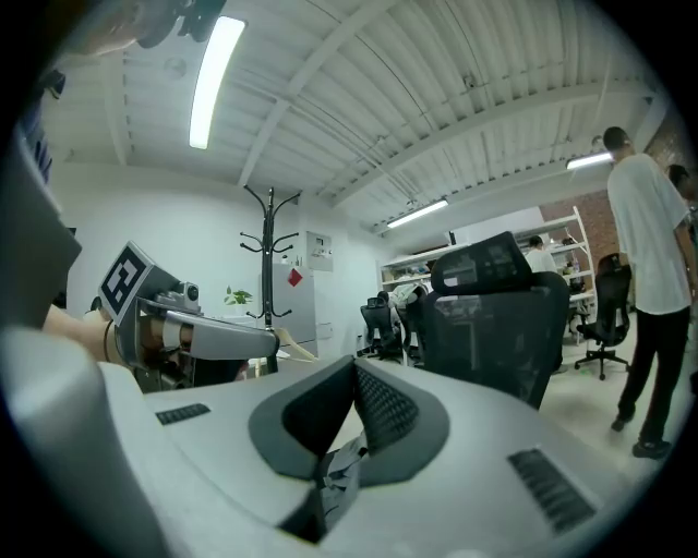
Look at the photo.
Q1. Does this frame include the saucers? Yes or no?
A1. No

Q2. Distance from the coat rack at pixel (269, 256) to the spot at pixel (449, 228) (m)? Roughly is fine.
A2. 3.5

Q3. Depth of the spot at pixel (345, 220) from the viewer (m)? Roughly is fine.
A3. 2.9

